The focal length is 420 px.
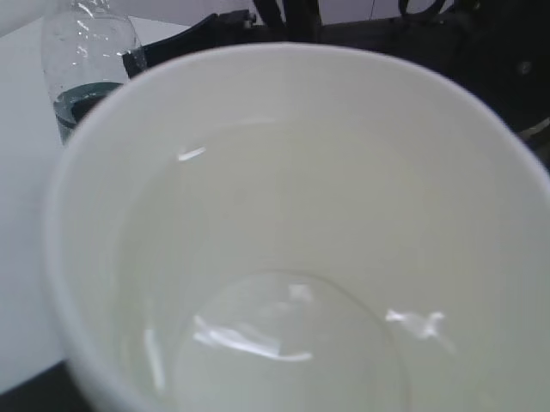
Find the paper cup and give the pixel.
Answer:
(94, 172)

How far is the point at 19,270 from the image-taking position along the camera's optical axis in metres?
0.26

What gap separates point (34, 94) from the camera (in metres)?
0.41

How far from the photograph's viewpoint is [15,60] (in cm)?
46.1

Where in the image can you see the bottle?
[82, 60]

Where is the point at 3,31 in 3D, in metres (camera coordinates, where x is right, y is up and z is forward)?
(-0.334, 0.198, 0.524)

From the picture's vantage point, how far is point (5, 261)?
26.4 centimetres

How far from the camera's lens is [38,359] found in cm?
22.1

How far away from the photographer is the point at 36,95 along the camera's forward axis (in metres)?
0.41

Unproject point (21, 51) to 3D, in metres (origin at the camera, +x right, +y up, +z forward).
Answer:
(-0.284, 0.157, 0.477)

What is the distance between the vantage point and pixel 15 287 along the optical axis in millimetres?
251

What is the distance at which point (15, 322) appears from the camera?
235 mm
